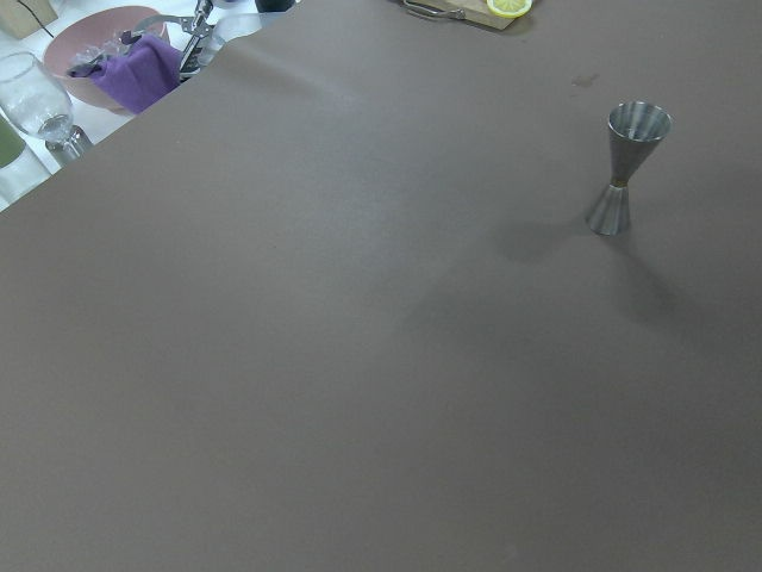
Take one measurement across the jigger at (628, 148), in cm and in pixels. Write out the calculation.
Physical size ≈ 12.0 cm
Endpoints: (593, 230), (647, 104)
Size in pixels = √((647 − 593)² + (230 − 104)²) = 137 px
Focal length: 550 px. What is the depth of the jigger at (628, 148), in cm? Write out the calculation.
Depth = focal length × physical size ÷ size in pixels = 550 × 12.0 ÷ 137 = 48.2 cm
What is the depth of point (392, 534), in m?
0.395
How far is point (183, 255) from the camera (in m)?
0.571
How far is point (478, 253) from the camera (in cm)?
52.6
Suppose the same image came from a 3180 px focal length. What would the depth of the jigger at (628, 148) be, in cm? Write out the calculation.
Depth = focal length × physical size ÷ size in pixels = 3180 × 12.0 ÷ 137 = 278.5 cm
